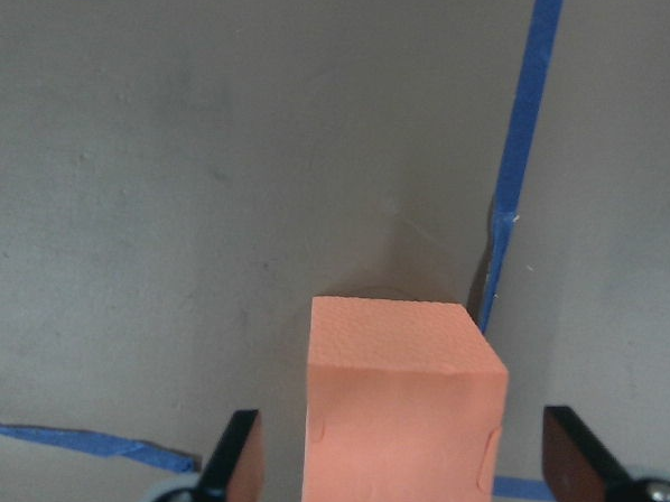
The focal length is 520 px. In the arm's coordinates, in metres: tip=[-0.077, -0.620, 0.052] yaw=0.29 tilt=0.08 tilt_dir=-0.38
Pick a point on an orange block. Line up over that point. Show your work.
Orange block: at (409, 382)
Going straight down, the gripper lands at: (399, 425)
Error right in the image ≈ 0.001 m
Error up in the image ≈ 0.018 m
Image right, in the arm's axes = (cos(yaw), sin(yaw)) = (cos(0.29), sin(0.29)) = (0.958, 0.286)
Image up, in the arm's axes = (-sin(yaw), cos(yaw)) = (-0.286, 0.958)
Move = error right × image right + error up × image up = 0.001 × (0.958, 0.286) + 0.018 × (-0.286, 0.958) = (-0.004, 0.018) m
Goal = tip + move = (-0.077, -0.620) + (-0.004, 0.018) = (-0.081, -0.602) m
Length of the move = √((-0.004)² + 0.018²) = 0.018 m
Lined up already (within 0.02 m)? 0.018 < 0.02, so yes
